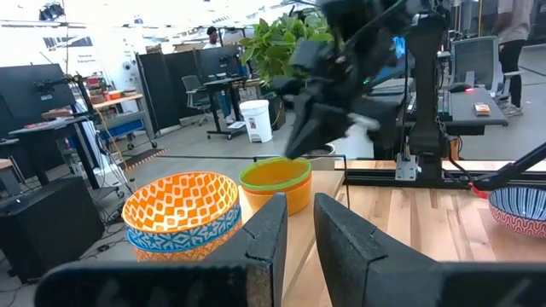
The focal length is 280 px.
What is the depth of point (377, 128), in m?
0.285
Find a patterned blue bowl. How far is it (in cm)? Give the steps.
Location: (171, 242)
Opposite edges: (132, 244), (239, 221)
Size in the image = sqrt((239 - 132)^2 + (244 - 221)^2) = 109 px
True size ≈ 10.1 cm
Distance from the camera = focal length * true size / size in the image = 280 * 10.1 / 109 = 25.9 cm
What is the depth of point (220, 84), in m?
4.762
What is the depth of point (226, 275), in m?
0.035
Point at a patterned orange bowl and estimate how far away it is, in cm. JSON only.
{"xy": [181, 214], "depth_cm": 33.8}
